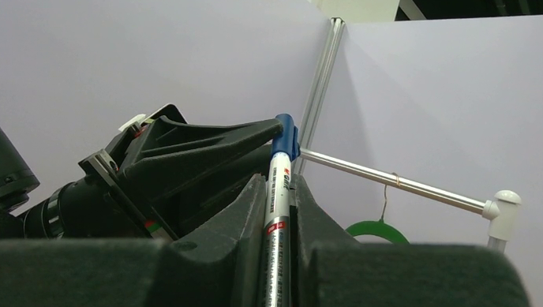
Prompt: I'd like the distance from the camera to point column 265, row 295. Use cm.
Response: 8.7 cm

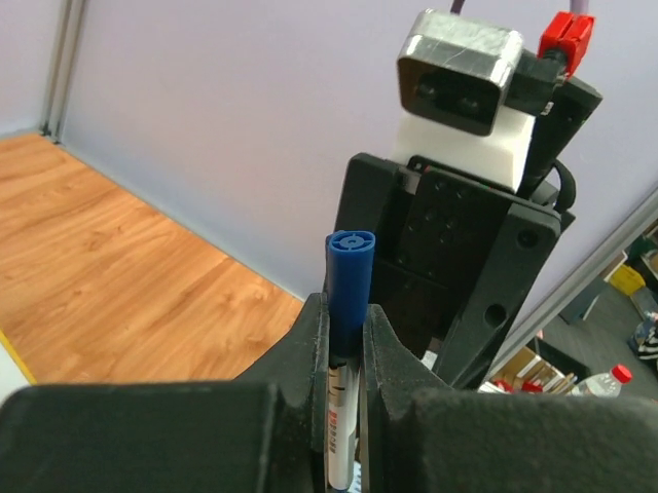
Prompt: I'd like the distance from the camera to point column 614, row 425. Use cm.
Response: 3.1 cm

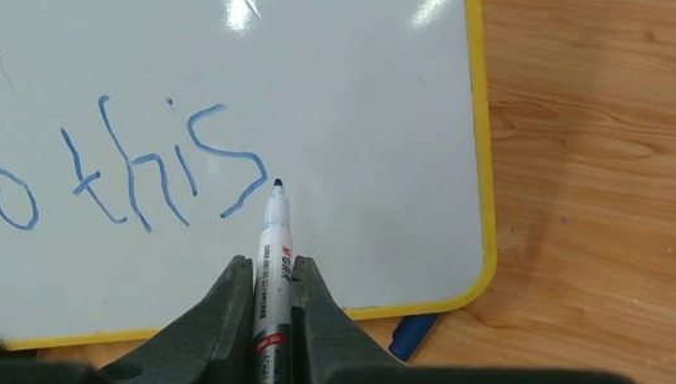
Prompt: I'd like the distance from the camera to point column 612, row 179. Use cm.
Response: 29.4 cm

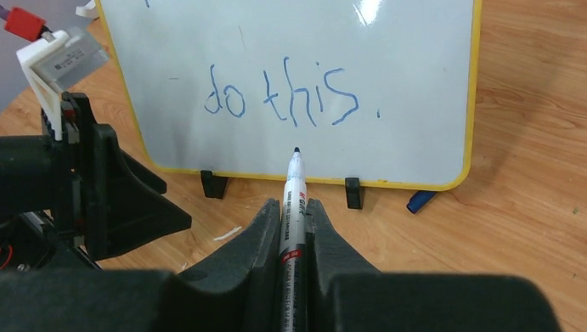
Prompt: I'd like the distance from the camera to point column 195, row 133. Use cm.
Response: 38.0 cm

